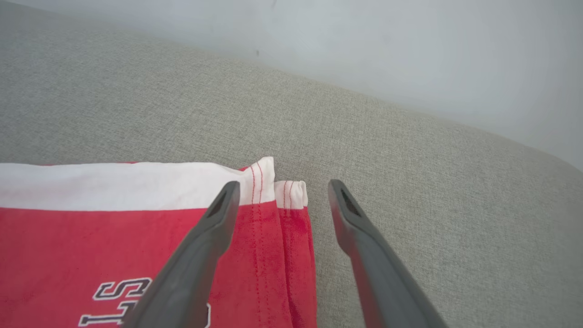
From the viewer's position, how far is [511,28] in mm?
289

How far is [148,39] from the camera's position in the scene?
10.31 inches

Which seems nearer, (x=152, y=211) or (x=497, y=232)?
(x=152, y=211)

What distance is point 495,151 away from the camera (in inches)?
9.72

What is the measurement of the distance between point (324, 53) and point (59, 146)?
0.388 meters

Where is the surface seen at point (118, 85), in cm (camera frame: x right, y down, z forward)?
(-17.0, -9.3, 21.2)

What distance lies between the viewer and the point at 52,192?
0.141 m

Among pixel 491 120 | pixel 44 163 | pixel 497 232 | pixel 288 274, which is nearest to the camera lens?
pixel 288 274

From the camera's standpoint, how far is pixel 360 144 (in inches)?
8.45

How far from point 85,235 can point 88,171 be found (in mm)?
47

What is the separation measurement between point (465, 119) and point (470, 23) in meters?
0.181

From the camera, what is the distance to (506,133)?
0.419 meters

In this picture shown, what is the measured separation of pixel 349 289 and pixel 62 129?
263 mm

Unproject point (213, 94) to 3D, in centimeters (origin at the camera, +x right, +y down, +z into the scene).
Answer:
(-7.9, -8.7, 22.4)

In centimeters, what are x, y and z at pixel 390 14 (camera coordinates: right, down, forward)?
(14.4, -24.6, 32.0)

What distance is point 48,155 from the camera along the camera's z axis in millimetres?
168

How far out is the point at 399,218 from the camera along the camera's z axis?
7.06 inches

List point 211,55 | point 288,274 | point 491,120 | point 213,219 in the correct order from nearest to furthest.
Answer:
1. point 213,219
2. point 288,274
3. point 211,55
4. point 491,120

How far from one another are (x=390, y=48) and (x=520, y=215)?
0.300m

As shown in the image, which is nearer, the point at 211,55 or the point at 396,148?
the point at 396,148

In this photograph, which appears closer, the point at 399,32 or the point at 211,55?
the point at 211,55

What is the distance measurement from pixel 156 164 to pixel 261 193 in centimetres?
8.2

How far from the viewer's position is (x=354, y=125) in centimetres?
22.8
